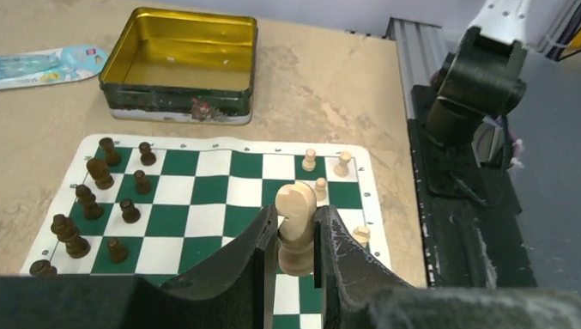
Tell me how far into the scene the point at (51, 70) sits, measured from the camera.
Depth: 19.8 in.
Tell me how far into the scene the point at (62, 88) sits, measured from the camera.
Depth: 19.2 in.
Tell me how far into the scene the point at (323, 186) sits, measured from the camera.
Depth: 16.0 in.
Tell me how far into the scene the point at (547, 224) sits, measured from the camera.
Depth: 15.7 in.
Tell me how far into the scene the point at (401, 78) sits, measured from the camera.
Depth: 22.2 in.
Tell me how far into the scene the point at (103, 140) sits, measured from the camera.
Depth: 15.6 in.
